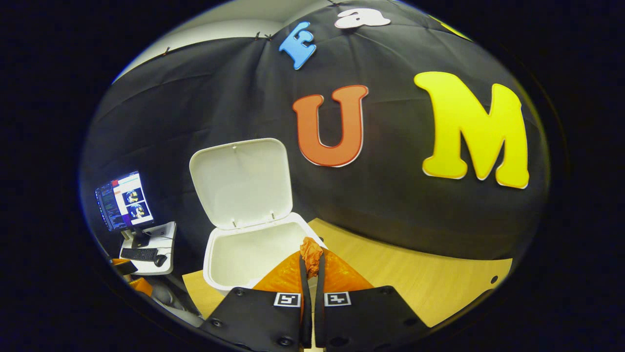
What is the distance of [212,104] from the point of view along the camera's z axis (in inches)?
23.78

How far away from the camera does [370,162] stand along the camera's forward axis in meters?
0.413

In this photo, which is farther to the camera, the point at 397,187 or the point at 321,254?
the point at 397,187

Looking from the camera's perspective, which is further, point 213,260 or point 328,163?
point 328,163

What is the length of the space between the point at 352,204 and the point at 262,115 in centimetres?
60.3

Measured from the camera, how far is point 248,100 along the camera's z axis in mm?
645

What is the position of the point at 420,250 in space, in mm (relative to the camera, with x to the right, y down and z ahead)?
(378, 277, 400)

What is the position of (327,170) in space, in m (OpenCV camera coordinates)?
(0.049, -0.040, 0.524)

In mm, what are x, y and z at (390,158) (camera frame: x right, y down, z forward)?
(203, -67, 368)

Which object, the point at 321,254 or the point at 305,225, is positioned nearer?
the point at 321,254

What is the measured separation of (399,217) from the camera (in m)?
0.398

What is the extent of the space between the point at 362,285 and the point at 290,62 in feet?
2.609

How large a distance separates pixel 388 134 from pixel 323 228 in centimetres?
52.4

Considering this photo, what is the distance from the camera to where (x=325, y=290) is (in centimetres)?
7.2

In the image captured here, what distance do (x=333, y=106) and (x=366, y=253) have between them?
1.903ft

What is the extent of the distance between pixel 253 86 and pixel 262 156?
65.1 centimetres

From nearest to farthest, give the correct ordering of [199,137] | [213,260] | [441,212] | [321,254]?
[321,254]
[213,260]
[441,212]
[199,137]

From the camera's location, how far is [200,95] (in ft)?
1.964

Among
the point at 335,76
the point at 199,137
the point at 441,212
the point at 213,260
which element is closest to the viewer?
the point at 213,260

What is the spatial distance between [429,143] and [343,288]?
0.376m

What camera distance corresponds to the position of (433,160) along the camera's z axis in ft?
0.942

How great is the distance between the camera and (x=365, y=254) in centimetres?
48.3

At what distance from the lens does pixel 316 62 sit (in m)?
0.413
